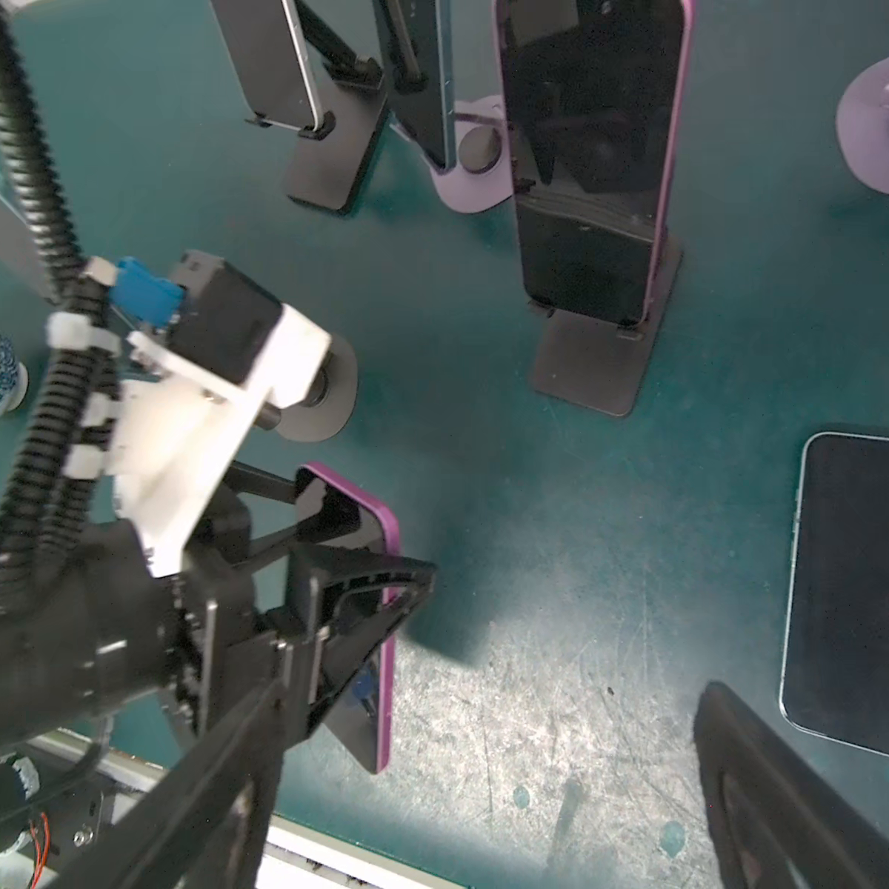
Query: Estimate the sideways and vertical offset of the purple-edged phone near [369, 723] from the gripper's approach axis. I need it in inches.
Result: Shift 2.3 in to the left and 5.9 in down.
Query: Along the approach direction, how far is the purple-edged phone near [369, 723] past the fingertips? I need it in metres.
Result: Estimated 0.101 m.
